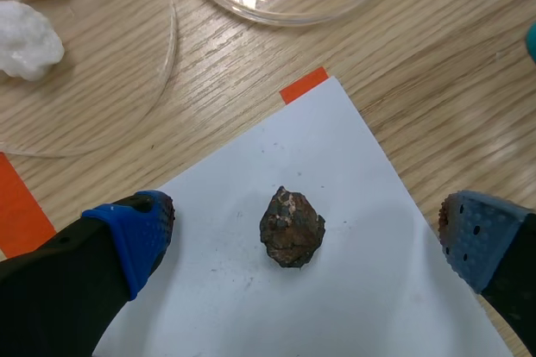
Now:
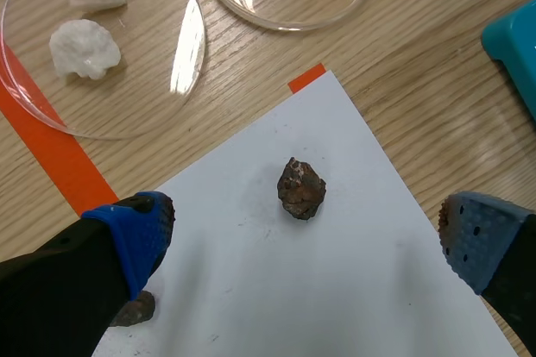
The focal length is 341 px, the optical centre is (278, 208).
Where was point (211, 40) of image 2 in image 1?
[183, 35]
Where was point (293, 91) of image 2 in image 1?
[285, 102]
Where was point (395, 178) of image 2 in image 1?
[414, 215]
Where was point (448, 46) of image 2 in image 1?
[483, 50]
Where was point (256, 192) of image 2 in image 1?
[236, 229]
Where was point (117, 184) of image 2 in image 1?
[57, 215]
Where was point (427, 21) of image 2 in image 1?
[458, 18]
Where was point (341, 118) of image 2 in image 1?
[347, 137]
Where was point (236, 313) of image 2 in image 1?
out of view
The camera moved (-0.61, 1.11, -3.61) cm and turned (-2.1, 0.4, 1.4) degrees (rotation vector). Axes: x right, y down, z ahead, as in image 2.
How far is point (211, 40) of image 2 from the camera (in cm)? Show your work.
In image 1: (183, 35)
Lens distortion: small
Corrected for the turn = (183, 35) rotated by (2.1, -0.4, -1.4) degrees = (174, 21)
Disparity in x = 174 - 211 = -37 px
Pixels from centre = 174 - 278 = -104 px
Depth = (focal length * move right - pixels from centre * move ahead) / disparity = (341 * (-0.61) - (-104) * (-3.61)) / (-37) = (-208.01 - 375.44) / (-37) = -583.45 / (-37) = 15.8 cm
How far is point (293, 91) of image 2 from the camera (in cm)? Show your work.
In image 1: (285, 102)
Lens distortion: small
Corrected for the turn = (285, 102) rotated by (2.1, -0.4, -1.4) degrees = (280, 88)
Disparity in x = 280 - 293 = -13 px
Pixels from centre = 280 - 278 = 2 px
Depth = (focal length * move right - pixels from centre * move ahead) / disparity = (341 * (-0.61) - 2 * (-3.61)) / (-13) = (-208.01 - (-7.22)) / (-13) = -200.79 / (-13) = 15.4 cm
